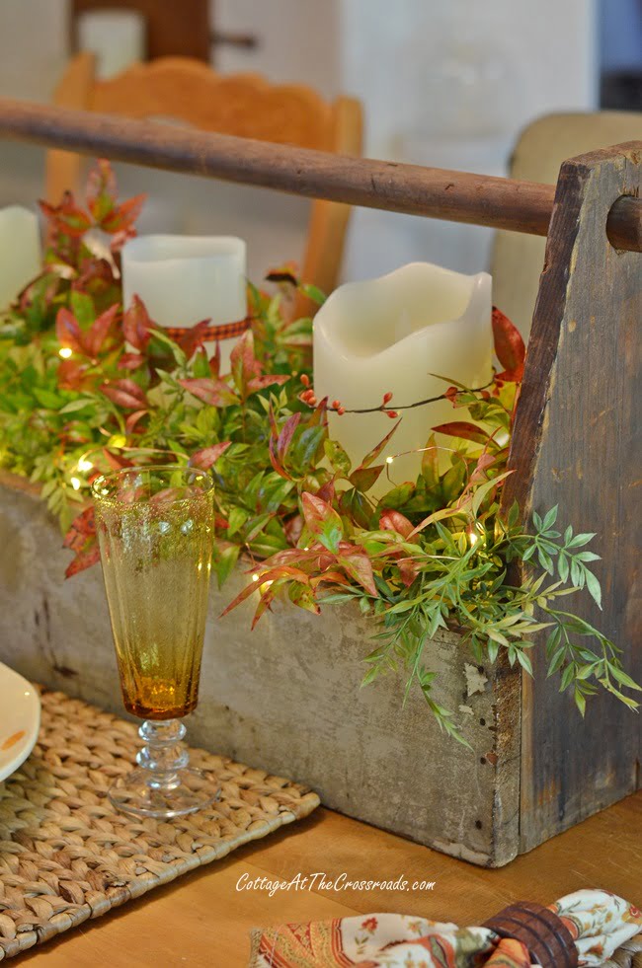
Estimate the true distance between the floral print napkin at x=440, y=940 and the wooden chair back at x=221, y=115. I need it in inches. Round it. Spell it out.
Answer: fifty-eight inches
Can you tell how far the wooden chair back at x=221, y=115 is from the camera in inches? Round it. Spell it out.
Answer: eighty-eight inches
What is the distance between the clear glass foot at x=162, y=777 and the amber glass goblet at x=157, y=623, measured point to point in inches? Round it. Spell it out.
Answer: four inches
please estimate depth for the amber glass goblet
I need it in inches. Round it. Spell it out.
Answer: forty-one inches
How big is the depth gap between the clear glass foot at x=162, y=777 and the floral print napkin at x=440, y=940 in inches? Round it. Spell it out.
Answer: seven inches
